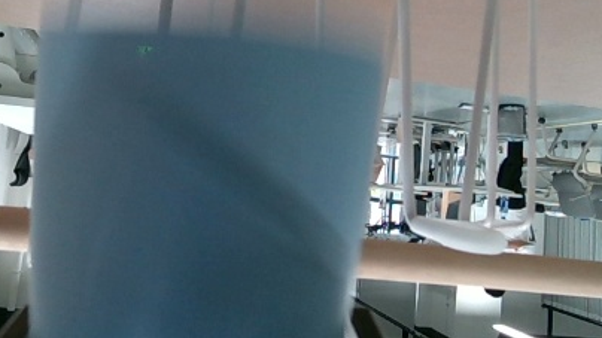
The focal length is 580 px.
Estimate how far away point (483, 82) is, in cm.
19.9
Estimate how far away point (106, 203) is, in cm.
9.8
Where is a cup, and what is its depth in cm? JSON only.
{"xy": [203, 236], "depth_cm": 9.8}
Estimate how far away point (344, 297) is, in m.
0.113
